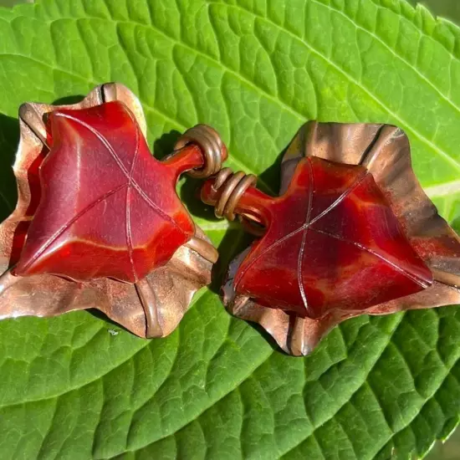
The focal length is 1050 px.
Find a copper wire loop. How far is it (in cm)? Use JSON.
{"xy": [207, 148], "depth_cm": 19.2}
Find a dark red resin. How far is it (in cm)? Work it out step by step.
Pixel: (325, 243)
Opposite edges: (203, 200), (431, 272)
Span in the image = √((431 − 203)² + (272 − 200)²) = 239 px
Real span ≈ 4.3 cm
Depth = focal length × real span / span in the image = 1050 × 4.3 / 239 = 18.9 cm
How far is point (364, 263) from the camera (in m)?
0.185
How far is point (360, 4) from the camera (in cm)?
20.5
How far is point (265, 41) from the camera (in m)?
0.207
